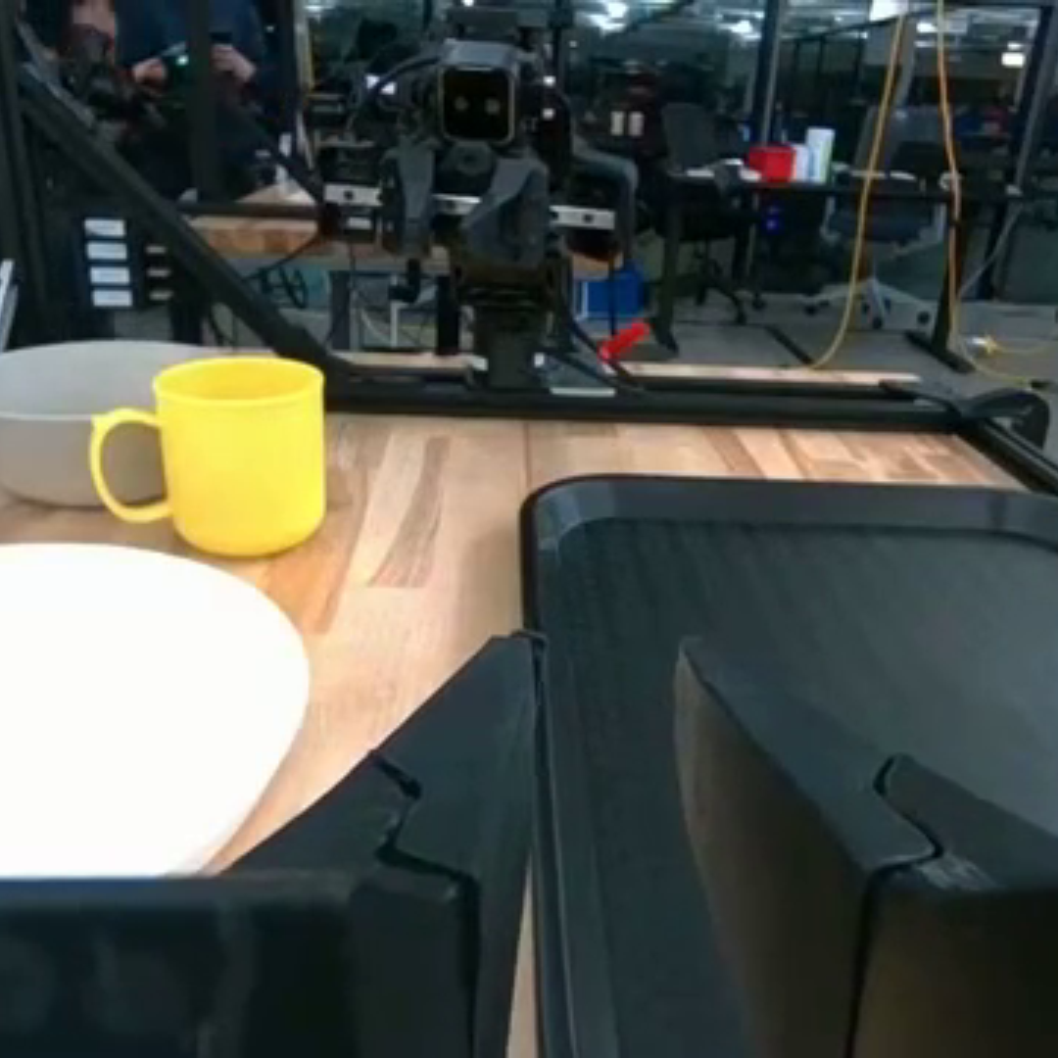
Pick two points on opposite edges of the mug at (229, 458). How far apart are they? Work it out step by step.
Real size ≈ 12.5 cm
Endpoints: (89, 458), (324, 458)
Size in pixels = 324 - 89 = 235 px
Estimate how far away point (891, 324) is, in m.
3.86
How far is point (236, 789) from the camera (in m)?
0.32
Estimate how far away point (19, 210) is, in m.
0.68
